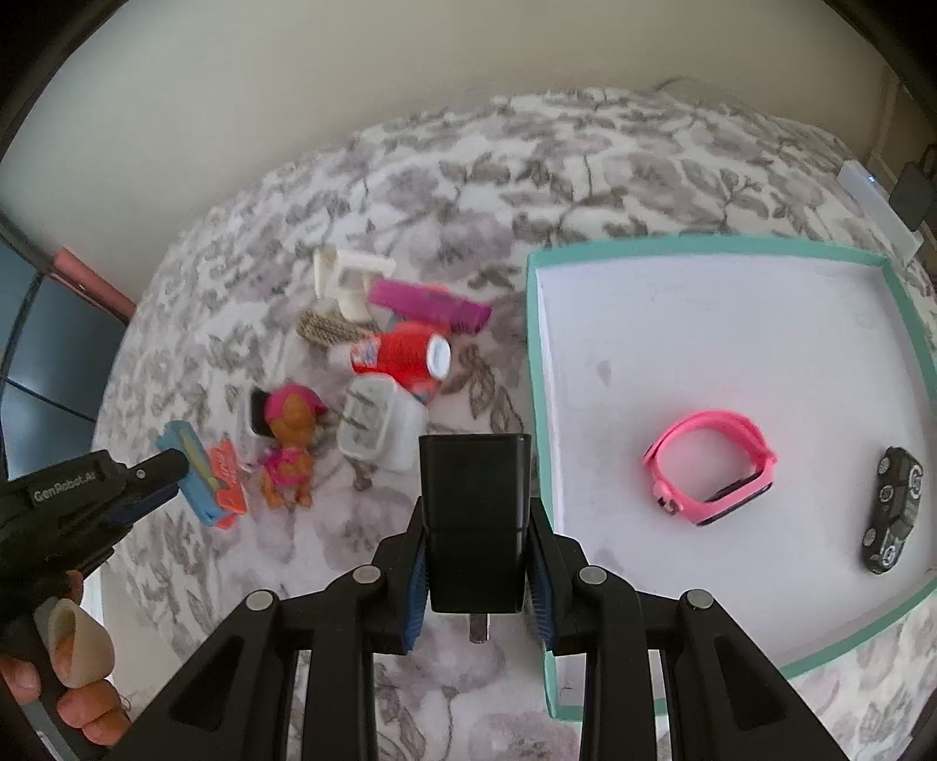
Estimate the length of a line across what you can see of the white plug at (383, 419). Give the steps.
Physical size ≈ 4.2 cm
Endpoints: (370, 465), (395, 381)
Size in pixels = √((395 − 370)² + (465 − 381)²) = 88 px
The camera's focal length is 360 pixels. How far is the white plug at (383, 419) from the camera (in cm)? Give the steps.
Depth = focal length × physical size / size in pixels = 360 × 4.2 / 88 = 17.2 cm
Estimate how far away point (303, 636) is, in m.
0.06
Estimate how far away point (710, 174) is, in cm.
19.9
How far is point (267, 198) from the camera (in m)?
0.40
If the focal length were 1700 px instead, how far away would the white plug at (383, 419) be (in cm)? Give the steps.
Depth = focal length × physical size / size in pixels = 1700 × 4.2 / 88 = 81.1 cm
